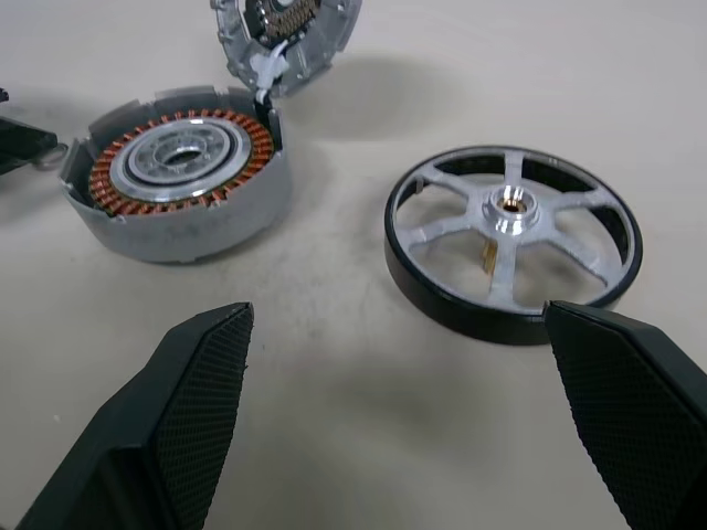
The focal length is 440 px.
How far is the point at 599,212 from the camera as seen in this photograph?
0.157 m

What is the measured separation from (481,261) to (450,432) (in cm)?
6.9

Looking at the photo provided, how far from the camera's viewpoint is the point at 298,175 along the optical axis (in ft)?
0.669

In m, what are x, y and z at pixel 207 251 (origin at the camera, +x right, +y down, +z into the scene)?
(-0.054, -0.004, 0.167)

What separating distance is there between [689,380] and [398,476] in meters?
0.072

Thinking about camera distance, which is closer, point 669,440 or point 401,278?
point 669,440

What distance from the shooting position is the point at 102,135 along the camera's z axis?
0.190m

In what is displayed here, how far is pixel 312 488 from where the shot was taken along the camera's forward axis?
109mm

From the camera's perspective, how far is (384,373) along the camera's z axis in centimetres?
13.8

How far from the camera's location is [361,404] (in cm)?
13.0

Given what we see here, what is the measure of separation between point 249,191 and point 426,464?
109mm

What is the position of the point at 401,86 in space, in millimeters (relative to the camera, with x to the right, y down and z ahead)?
(30, -98, 242)

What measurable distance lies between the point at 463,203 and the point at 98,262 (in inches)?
5.93

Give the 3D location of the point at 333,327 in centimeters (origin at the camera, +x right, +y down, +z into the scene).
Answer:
(-0.5, 2.2, 15.1)

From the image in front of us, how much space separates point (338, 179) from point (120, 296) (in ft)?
0.337

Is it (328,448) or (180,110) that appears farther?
(180,110)

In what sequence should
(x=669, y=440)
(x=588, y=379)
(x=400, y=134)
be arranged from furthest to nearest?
(x=400, y=134)
(x=588, y=379)
(x=669, y=440)

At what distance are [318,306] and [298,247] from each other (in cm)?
3.0

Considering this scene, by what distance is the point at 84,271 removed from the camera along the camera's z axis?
17.4 centimetres

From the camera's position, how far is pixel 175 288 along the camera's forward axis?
166 millimetres

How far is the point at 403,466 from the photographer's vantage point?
0.375ft

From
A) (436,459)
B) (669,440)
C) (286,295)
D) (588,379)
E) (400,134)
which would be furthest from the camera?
(400,134)

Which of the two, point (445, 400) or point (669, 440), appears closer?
point (669, 440)
